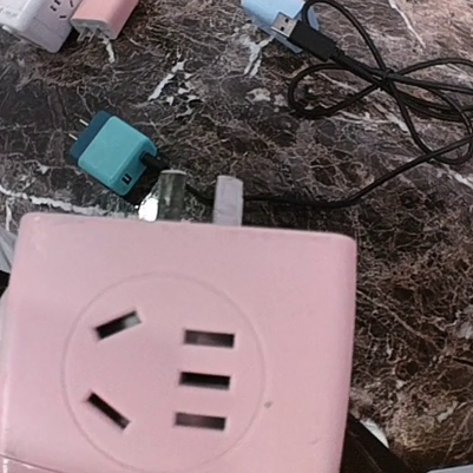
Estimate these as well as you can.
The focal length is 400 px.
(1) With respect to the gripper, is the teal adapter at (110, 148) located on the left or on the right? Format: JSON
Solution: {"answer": "left"}
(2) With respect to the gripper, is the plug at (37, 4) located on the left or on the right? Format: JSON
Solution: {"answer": "left"}
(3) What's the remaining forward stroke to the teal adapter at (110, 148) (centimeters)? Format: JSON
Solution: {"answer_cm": 19}
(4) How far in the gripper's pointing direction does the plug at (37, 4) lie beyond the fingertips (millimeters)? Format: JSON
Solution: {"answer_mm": 259}
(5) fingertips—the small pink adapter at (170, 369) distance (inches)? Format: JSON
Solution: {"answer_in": 2}
